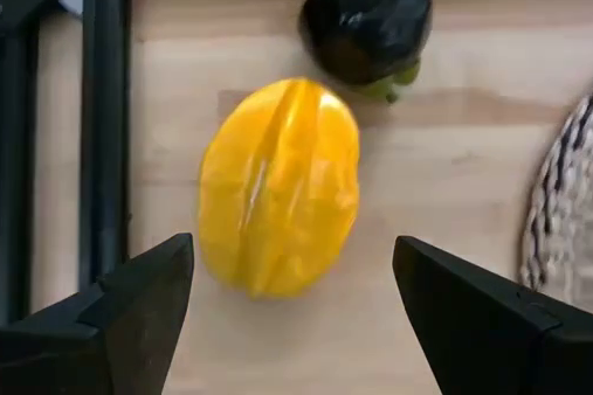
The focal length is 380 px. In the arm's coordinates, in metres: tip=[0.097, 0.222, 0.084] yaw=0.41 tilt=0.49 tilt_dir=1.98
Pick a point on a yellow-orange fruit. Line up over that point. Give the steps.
Yellow-orange fruit: pixel (278, 203)
Going straight down, the gripper lands at: (290, 249)
Error right in the picture ≈ -0.005 m
Error up in the picture ≈ 0.019 m
Picture right, in the arm's axes = (cos(yaw), sin(yaw)) = (cos(0.41), sin(0.41)) = (0.917, 0.399)
Picture up, in the arm's axes = (-sin(yaw), cos(yaw)) = (-0.399, 0.917)
Move = error right * picture right + error up * picture up = -0.005 * (0.917, 0.399) + 0.019 * (-0.399, 0.917) = (-0.012, 0.015) m
Target = tip + move = (0.097, 0.222) + (-0.012, 0.015) = (0.085, 0.237) m
Distance to move = sqrt((-0.012)^2 + 0.015^2) = 0.019 m
Lined up already (within 0.02 m)? 0.019 < 0.02, so yes
